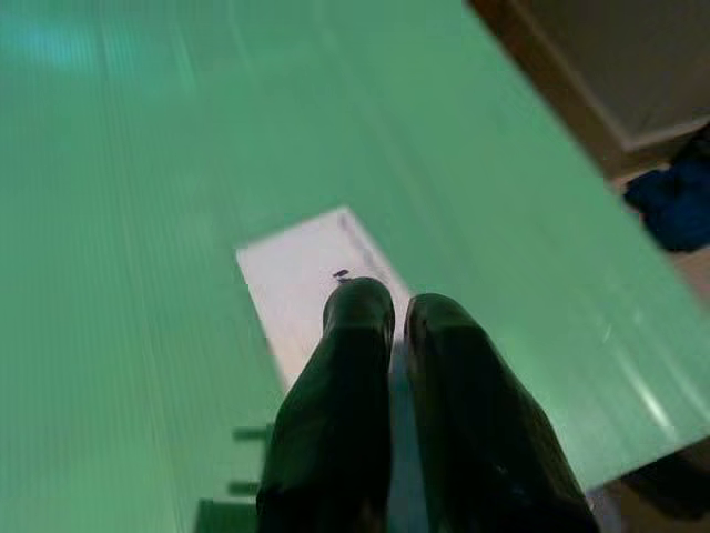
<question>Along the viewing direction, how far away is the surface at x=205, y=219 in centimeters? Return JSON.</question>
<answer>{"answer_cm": 20.5}</answer>
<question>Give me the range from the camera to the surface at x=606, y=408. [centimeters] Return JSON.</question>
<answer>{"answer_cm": 17.0}</answer>
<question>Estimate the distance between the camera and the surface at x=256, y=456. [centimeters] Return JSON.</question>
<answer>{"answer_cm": 16.3}</answer>
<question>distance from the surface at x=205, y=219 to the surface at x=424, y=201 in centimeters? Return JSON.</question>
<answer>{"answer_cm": 10.0}</answer>
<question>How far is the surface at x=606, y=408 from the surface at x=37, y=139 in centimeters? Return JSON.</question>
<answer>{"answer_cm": 28.9}</answer>
